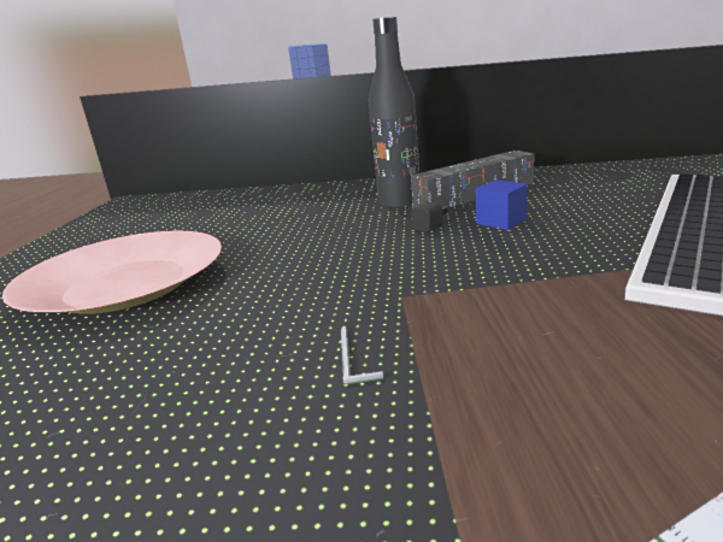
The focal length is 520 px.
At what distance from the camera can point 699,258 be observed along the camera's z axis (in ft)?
1.385

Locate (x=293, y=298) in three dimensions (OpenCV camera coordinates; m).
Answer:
(-0.059, 0.023, 0.476)

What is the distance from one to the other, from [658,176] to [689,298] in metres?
0.403

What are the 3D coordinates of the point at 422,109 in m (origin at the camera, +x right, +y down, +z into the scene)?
(0.096, -0.252, 0.798)

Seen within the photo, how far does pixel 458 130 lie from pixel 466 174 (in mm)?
173

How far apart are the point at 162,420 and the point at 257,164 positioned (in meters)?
0.589

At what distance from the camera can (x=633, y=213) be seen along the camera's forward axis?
577mm

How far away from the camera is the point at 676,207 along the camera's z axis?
0.530 metres

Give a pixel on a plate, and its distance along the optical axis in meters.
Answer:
[112,274], 0.568 meters

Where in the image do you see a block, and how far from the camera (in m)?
(501,204), 0.567 m

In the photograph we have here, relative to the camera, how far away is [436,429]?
0.297m

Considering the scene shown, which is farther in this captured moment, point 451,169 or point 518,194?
point 451,169

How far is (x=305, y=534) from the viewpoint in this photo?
0.247 m

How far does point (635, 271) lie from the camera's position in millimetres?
414

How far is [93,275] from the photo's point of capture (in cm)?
57.1

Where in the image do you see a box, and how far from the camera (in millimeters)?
(470, 176), 667 millimeters

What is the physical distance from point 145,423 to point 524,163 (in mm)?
572

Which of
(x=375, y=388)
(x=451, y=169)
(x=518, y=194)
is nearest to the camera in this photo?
(x=375, y=388)

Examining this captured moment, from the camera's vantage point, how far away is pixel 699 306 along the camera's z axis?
36.9cm

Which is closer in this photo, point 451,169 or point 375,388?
point 375,388
